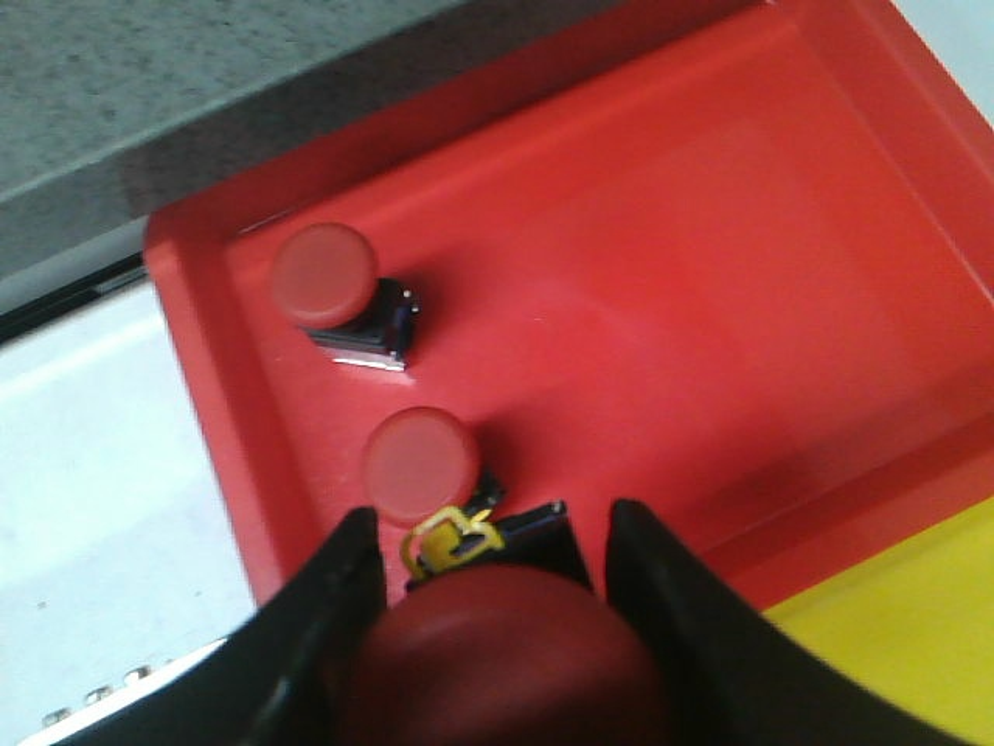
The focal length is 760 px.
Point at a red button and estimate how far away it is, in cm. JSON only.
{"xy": [326, 264], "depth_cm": 26.2}
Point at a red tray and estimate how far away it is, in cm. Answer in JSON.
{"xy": [699, 275], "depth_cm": 32.3}
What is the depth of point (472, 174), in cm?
35.0
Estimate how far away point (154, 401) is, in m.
0.336
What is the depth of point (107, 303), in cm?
35.3
